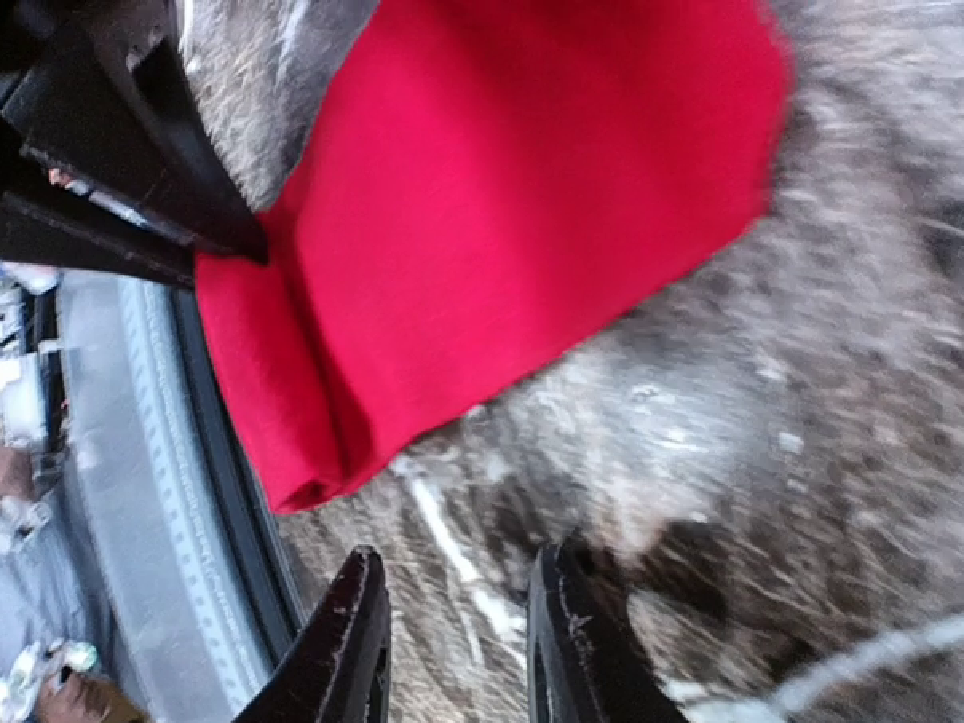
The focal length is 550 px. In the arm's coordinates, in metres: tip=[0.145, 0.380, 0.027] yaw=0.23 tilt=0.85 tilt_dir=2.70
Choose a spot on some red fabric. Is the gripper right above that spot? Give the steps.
Red fabric: pixel (524, 163)
Where the gripper would land: (532, 543)
Error right in the picture ≈ 0.002 m
Error up in the picture ≈ 0.064 m
Picture right, in the arm's axes = (cos(yaw), sin(yaw)) = (cos(0.23), sin(0.23)) = (0.974, 0.228)
Picture up, in the arm's axes = (-sin(yaw), cos(yaw)) = (-0.228, 0.974)
Move = error right × picture right + error up × picture up = 0.002 × (0.974, 0.228) + 0.064 × (-0.228, 0.974) = (-0.013, 0.063) m
Target = tip + move = (0.145, 0.380) + (-0.013, 0.063) = (0.132, 0.443) m
Length of the move = √((-0.013)² + 0.063²) = 0.064 m
Lined up (within 0.02 m)? 0.064 ≥ 0.02, so no
